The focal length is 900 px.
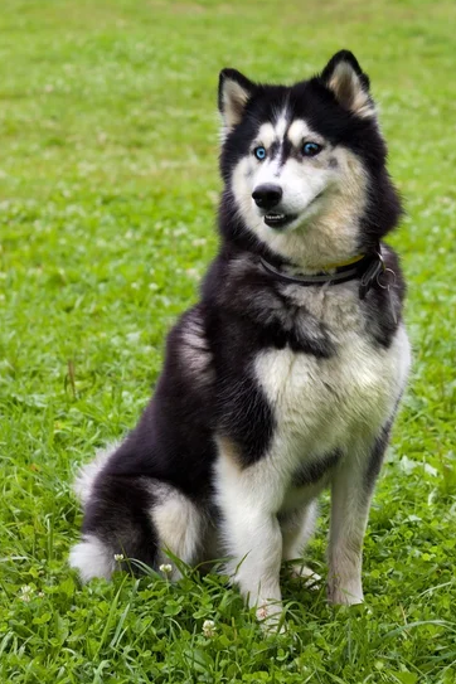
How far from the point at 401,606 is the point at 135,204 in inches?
234

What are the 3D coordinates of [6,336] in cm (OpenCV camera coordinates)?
(-135, -3, 551)

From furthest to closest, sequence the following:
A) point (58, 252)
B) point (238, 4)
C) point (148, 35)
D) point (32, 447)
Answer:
point (238, 4) → point (148, 35) → point (58, 252) → point (32, 447)

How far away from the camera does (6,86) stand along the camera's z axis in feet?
48.4

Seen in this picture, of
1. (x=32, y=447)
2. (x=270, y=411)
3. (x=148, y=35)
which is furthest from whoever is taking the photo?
(x=148, y=35)

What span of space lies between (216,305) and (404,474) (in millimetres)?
1528

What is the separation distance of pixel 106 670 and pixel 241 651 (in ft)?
1.44

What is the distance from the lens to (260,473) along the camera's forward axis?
10.1 ft

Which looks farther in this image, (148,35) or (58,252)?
(148,35)

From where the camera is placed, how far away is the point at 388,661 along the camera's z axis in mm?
2931

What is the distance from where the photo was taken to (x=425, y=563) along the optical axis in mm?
3511

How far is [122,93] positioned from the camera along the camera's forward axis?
14.7 meters

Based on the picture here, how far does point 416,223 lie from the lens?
321 inches

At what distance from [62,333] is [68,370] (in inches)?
26.2

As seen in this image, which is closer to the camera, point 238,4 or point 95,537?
point 95,537

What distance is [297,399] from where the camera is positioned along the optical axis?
299 centimetres

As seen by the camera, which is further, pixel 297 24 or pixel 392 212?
pixel 297 24

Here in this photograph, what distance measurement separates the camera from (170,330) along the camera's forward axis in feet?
11.7

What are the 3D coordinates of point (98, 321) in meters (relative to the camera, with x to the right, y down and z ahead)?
(-0.85, -0.13, 5.94)

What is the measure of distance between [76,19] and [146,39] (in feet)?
10.2

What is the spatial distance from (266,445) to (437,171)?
8.01 metres

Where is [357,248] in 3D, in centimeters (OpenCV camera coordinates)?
(45, -33, 318)

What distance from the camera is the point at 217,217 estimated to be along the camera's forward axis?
3.39 meters
